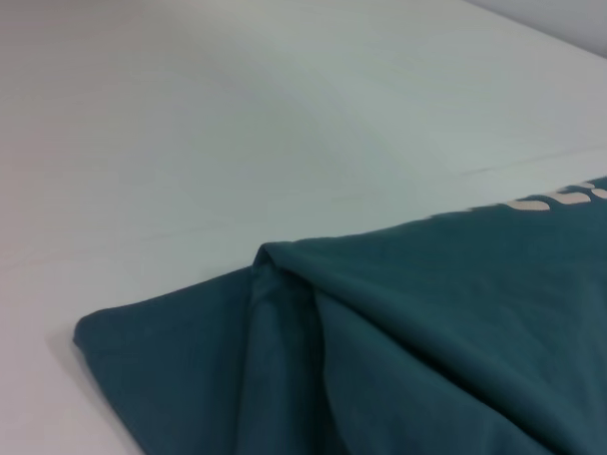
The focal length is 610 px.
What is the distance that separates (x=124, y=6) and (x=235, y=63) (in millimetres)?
210

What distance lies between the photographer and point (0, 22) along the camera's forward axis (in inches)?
25.43

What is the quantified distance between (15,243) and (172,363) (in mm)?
133

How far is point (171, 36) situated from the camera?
27.38 inches

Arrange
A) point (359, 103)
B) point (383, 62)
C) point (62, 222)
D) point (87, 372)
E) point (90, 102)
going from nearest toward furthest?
point (87, 372) → point (62, 222) → point (90, 102) → point (359, 103) → point (383, 62)

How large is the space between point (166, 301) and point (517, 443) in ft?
0.576

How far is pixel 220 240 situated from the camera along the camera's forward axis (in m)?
0.376

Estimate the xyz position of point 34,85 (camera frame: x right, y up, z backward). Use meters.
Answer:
(-0.232, 0.123, -0.528)

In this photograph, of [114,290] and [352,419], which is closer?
[352,419]

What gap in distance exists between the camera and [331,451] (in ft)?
0.780

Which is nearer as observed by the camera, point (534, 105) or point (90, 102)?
point (90, 102)

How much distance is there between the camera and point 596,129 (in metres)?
0.647

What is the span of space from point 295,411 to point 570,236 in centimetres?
26.3

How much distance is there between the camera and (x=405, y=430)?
0.768 ft

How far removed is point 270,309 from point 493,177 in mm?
287

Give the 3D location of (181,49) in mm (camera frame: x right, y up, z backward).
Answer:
(-133, 194, -665)

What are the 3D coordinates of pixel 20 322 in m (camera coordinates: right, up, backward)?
(-0.136, -0.046, -0.293)

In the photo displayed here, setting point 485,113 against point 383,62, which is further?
point 383,62

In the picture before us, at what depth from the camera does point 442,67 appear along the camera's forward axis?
0.752 m

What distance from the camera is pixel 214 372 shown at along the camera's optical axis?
27.6 cm

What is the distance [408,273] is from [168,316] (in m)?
0.130

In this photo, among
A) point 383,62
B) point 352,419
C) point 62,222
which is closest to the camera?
point 352,419

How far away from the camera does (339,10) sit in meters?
0.910
